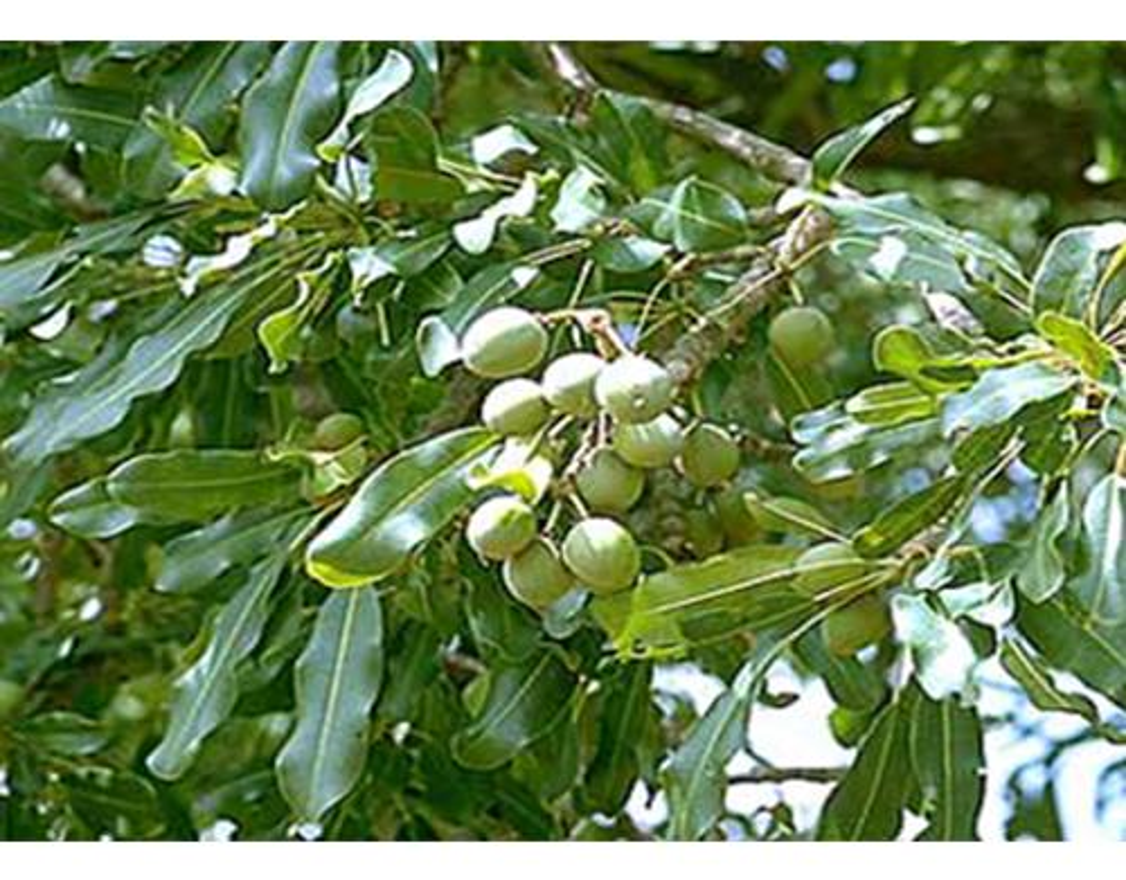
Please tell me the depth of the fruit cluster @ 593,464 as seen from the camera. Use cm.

150.4

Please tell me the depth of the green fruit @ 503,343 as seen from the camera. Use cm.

152.4

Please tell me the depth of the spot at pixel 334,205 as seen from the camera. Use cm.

173.5

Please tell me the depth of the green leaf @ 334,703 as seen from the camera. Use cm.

164.0

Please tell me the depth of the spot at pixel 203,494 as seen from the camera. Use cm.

170.6

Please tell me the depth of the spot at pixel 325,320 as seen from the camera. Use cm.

175.1

